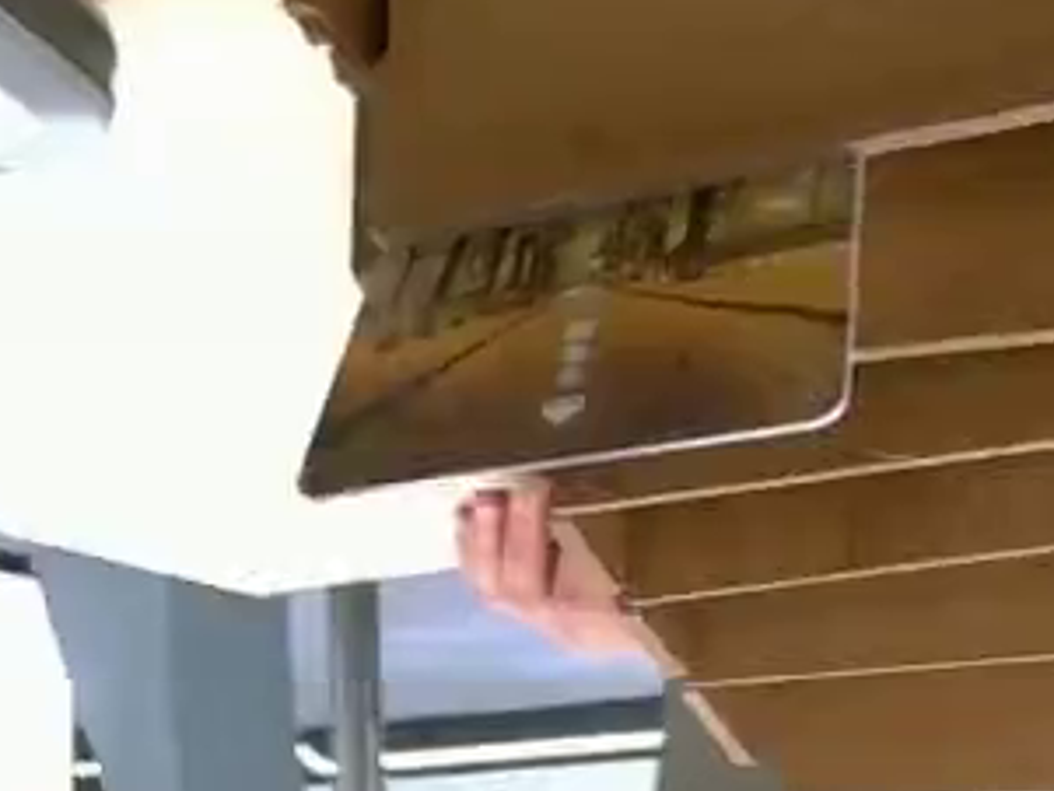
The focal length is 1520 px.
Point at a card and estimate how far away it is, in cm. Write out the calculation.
Location: (586, 330)
Opposite edges: (341, 374), (852, 289)
Span in the image = √((852 − 341)² + (374 − 289)²) = 518 px
Real span ≈ 5.2 cm
Distance from the camera = focal length × real span / span in the image = 1520 × 5.2 / 518 = 15.3 cm
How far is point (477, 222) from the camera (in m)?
0.16
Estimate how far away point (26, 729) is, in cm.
384.8
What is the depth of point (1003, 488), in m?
0.21
